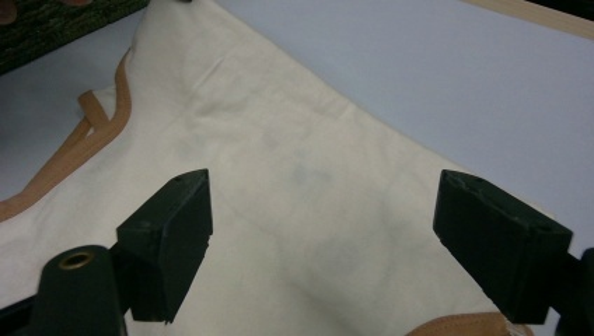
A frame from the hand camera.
### which is deeper the cloth at (294, 182) or the strap at (105, 119)
Answer in JSON.
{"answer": "strap"}

### which is deeper pixel (63, 125) or pixel (37, 240)
Answer in JSON.
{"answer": "pixel (63, 125)"}

### which is deeper pixel (321, 48) or pixel (70, 150)
Answer in JSON.
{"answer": "pixel (321, 48)"}

### which is deeper pixel (227, 184) or pixel (174, 303)
Answer in JSON.
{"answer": "pixel (227, 184)"}

### What's the distance from my viewpoint to pixel (111, 265) in centimetres? Roughly is fine. Answer in JSON.
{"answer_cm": 6}

### Estimate the real-world distance between the strap at (105, 119) and the cloth at (294, 182). Use centimetres. Roughly is fine. Answer in JSON.
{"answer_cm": 14}

